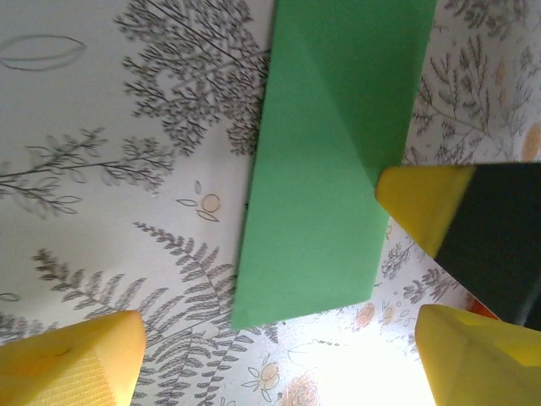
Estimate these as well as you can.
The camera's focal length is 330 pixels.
Of the surface at [193, 359] and the surface at [155, 99], which lies nearer to the camera?
(1) the surface at [155, 99] (2) the surface at [193, 359]
=> 1
The surface at [117, 168] closer than the surface at [204, 385]?
(1) No (2) Yes
=> 2
Is the distance from the camera to the surface at [84, 201] smaller than the distance from the camera to the surface at [286, 296]?
(1) Yes (2) No
=> 1
Checking: how far is the surface at [73, 178] from my camera right now?
(1) 349 mm (2) 52 mm (3) 185 mm (4) 98 mm
=> 4
What's the length of the vector from the surface at [204, 385] to the surface at [155, 99]?
(1) 82 mm (2) 123 mm
=> 2
